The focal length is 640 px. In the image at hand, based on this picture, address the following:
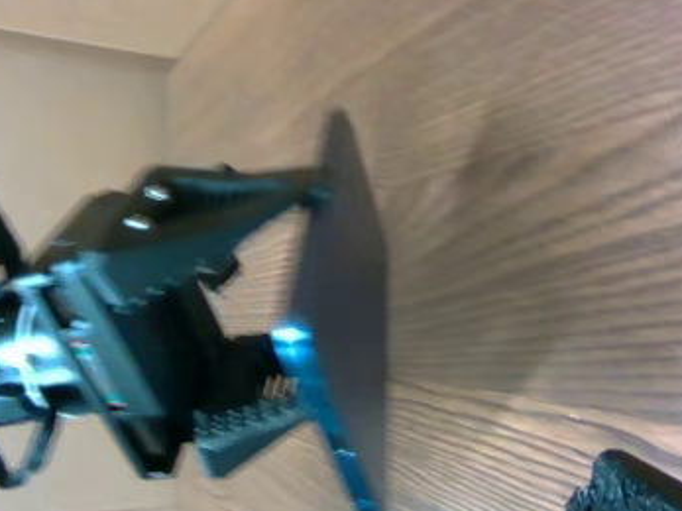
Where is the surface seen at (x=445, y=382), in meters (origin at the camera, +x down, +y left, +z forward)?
(0.073, -0.058, 0.373)

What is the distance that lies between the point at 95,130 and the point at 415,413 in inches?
24.40

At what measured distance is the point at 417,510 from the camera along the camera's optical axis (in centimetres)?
39.8

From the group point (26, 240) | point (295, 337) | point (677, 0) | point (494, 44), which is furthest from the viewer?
point (26, 240)

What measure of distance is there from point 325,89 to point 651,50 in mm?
265

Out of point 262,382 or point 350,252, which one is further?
point 262,382

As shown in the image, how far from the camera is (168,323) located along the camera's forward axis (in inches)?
9.23

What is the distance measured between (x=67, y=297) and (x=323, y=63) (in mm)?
338

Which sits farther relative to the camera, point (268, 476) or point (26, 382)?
point (268, 476)

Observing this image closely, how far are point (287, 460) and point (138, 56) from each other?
1.905ft

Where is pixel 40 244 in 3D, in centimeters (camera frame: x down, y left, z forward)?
(-1.3, 38.5, 78.2)

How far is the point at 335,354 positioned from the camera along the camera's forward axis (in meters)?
0.168

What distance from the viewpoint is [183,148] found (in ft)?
2.653

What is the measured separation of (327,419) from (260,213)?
0.072 m

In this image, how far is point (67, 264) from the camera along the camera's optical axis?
0.194 meters

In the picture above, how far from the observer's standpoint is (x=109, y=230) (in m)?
0.199

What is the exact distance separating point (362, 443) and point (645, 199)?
0.165m

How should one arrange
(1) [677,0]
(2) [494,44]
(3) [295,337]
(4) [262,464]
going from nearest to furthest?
1. (3) [295,337]
2. (1) [677,0]
3. (2) [494,44]
4. (4) [262,464]

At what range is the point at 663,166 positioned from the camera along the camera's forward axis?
259mm

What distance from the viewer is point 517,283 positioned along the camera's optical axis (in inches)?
12.78

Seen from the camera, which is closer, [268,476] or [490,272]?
[490,272]

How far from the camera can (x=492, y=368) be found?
340 millimetres

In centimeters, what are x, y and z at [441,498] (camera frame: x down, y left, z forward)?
(14.1, -5.7, 37.7)
